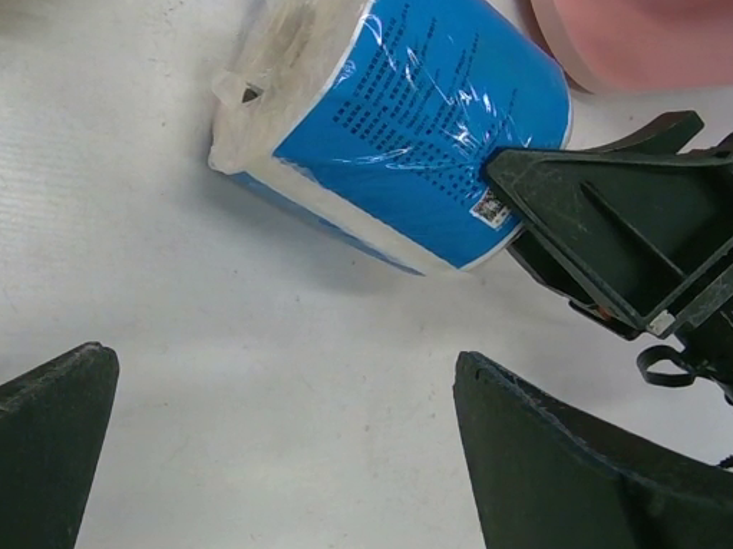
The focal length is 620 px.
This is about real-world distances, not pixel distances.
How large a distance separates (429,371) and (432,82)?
0.647 feet

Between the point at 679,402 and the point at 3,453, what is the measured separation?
593 mm

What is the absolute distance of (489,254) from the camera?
0.843ft

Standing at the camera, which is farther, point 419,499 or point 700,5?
point 700,5

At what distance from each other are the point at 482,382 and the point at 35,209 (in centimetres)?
18.2

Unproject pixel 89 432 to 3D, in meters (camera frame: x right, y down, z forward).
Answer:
(-0.059, 0.034, 0.126)

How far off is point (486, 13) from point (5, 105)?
0.178 m

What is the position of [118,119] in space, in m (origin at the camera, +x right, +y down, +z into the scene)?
(-0.100, -0.063, 0.243)

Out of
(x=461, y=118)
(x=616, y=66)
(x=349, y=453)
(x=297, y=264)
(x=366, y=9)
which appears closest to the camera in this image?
(x=366, y=9)

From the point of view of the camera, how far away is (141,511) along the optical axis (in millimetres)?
250

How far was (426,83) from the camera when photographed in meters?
0.208

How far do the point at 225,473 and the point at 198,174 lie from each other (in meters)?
0.136

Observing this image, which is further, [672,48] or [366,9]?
[672,48]

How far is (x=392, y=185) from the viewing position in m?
0.222

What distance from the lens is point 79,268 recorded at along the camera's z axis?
23.4 centimetres

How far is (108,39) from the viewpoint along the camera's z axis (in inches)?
9.48

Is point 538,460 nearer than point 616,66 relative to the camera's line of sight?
Yes

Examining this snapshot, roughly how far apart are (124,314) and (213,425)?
0.214 feet

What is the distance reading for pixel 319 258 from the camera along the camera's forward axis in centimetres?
31.1

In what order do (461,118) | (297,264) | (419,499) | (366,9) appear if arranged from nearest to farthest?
(366,9)
(461,118)
(297,264)
(419,499)

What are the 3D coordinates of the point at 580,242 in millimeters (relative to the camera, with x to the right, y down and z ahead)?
(79, -12, 239)

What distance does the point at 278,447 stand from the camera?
296 mm

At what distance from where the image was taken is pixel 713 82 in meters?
0.542
